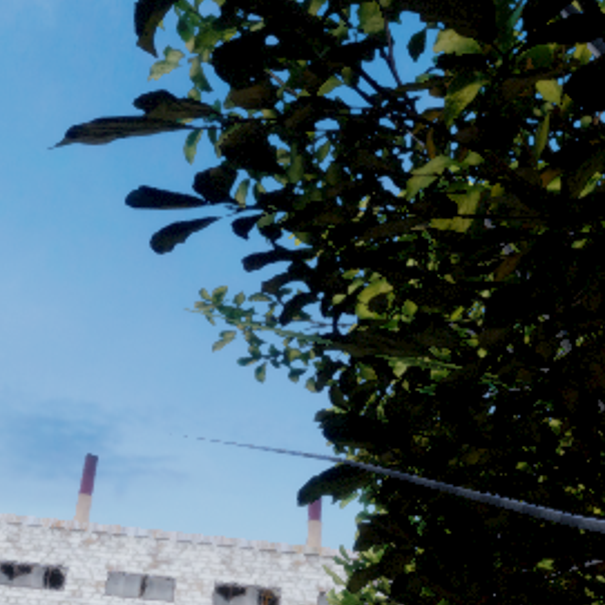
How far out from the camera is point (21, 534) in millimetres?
27736

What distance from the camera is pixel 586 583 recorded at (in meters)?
2.18

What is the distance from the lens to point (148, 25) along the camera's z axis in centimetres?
126

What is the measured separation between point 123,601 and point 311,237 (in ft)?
90.4

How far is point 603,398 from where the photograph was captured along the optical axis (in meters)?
2.63

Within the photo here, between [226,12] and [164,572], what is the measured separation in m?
29.8

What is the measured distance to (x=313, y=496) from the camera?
260cm

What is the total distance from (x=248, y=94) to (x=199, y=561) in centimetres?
2974

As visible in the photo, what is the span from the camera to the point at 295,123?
155cm

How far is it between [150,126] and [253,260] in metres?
0.77

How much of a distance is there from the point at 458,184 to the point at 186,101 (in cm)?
153

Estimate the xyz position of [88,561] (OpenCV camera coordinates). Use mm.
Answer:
(-8993, 10805, 27660)

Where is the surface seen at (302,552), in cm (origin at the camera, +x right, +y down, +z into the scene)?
(-3, 1084, 2935)

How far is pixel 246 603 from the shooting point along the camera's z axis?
40.6 m

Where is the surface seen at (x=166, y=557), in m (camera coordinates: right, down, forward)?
(-5.81, 10.81, 28.39)

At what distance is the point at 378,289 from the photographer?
3.62 meters

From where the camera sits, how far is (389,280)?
2.46 m
